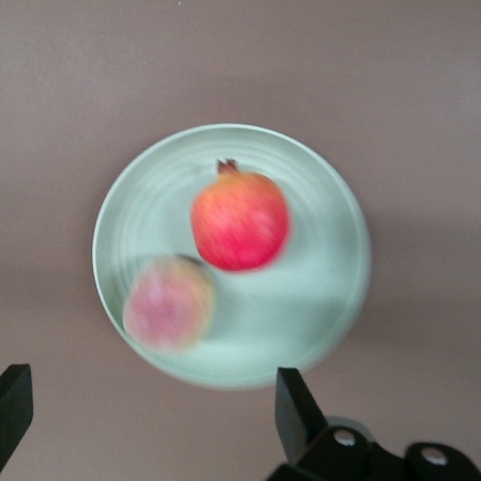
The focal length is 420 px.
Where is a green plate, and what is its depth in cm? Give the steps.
Pixel: (283, 314)
Edge pixels: (231, 124), (231, 388)
Span in pixels = 388 − 124 = 264 px
Real span ≈ 22.8 cm
Depth = focal length × real span ÷ span in pixels = 420 × 22.8 ÷ 264 = 36.3 cm
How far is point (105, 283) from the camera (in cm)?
36.3
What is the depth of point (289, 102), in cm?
34.0
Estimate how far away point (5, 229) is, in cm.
38.5
